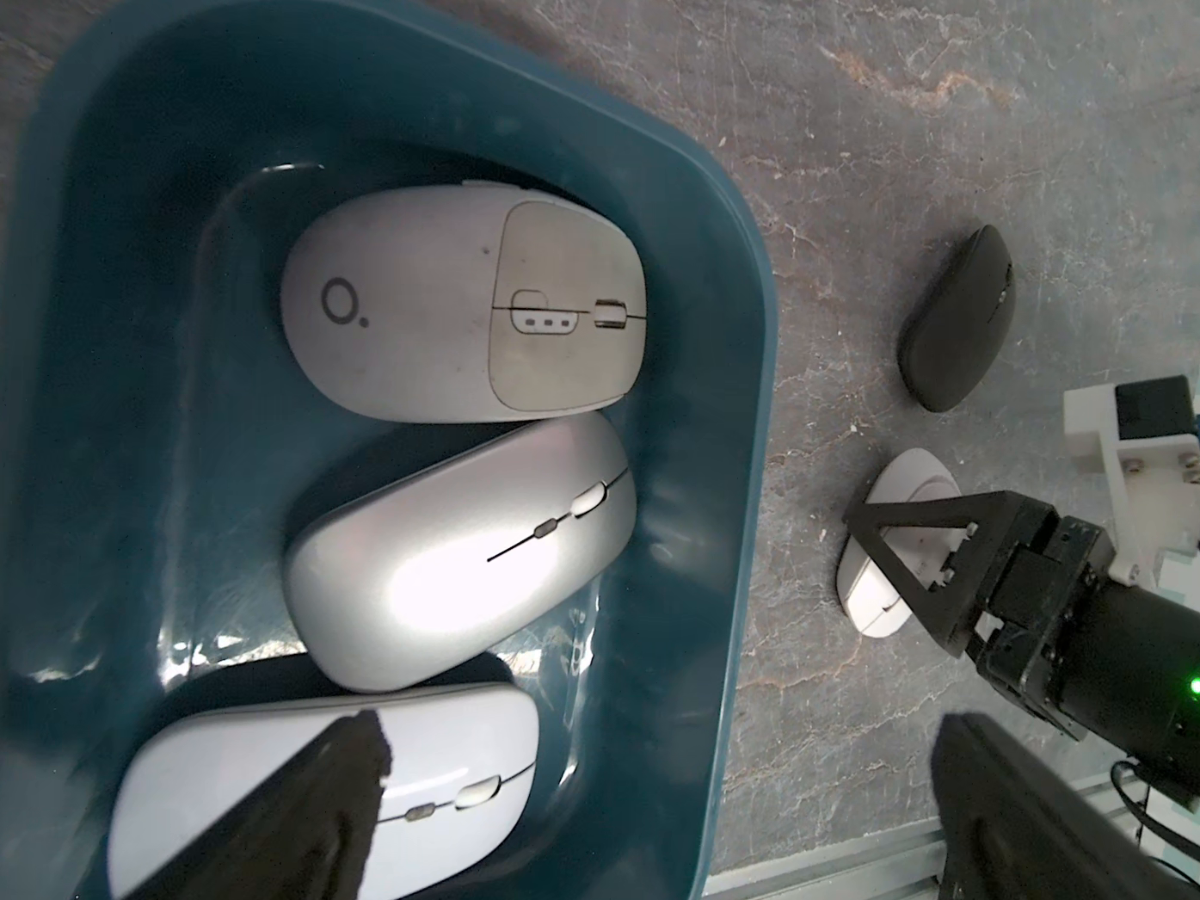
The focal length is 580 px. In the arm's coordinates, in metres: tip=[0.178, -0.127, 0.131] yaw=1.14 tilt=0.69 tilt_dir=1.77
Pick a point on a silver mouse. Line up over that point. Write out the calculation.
Silver mouse: pixel (427, 569)
Spot straight below the gripper: (478, 588)
Error right in the picture ≈ -0.015 m
Error up in the picture ≈ 0.008 m
Picture right, in the arm's axes = (cos(yaw), sin(yaw)) = (cos(1.14), sin(1.14)) = (0.418, 0.909)
Picture up, in the arm's axes = (-sin(yaw), cos(yaw)) = (-0.909, 0.418)
Move = error right × picture right + error up × picture up = -0.015 × (0.418, 0.909) + 0.008 × (-0.909, 0.418) = (-0.014, -0.010) m
New position = tip + move = (0.178, -0.127) + (-0.014, -0.010) = (0.164, -0.137) m
Length of the move = √((-0.014)² + (-0.010)²) = 0.017 m
Lined up already (within 0.02 m)? 0.017 < 0.02, so yes
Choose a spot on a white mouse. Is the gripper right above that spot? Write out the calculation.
White mouse: pixel (461, 297)
Spot straight below the gripper: (478, 588)
Error right in the picture ≈ -0.006 m
Error up in the picture ≈ 0.078 m
Picture right, in the arm's axes = (cos(yaw), sin(yaw)) = (cos(1.14), sin(1.14)) = (0.418, 0.909)
Picture up, in the arm's axes = (-sin(yaw), cos(yaw)) = (-0.909, 0.418)
Move = error right × picture right + error up × picture up = -0.006 × (0.418, 0.909) + 0.078 × (-0.909, 0.418) = (-0.073, 0.027) m
New position = tip + move = (0.178, -0.127) + (-0.073, 0.027) = (0.105, -0.100) m
Length of the move = √((-0.073)² + 0.027²) = 0.078 m
Lined up (within 0.02 m)? 0.078 ≥ 0.02, so no
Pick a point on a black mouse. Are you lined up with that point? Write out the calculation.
Black mouse: pixel (954, 332)
Spot straight below the gripper: (478, 588)
Error right in the picture ≈ 0.260 m
Error up in the picture ≈ 0.079 m
Picture right, in the arm's axes = (cos(yaw), sin(yaw)) = (cos(1.14), sin(1.14)) = (0.418, 0.909)
Picture up, in the arm's axes = (-sin(yaw), cos(yaw)) = (-0.909, 0.418)
Move = error right × picture right + error up × picture up = 0.260 × (0.418, 0.909) + 0.079 × (-0.909, 0.418) = (0.037, 0.269) m
New position = tip + move = (0.178, -0.127) + (0.037, 0.269) = (0.215, 0.142) m
Length of the move = √(0.037² + 0.269²) = 0.272 m
Lined up (within 0.02 m)? 0.272 ≥ 0.02, so no
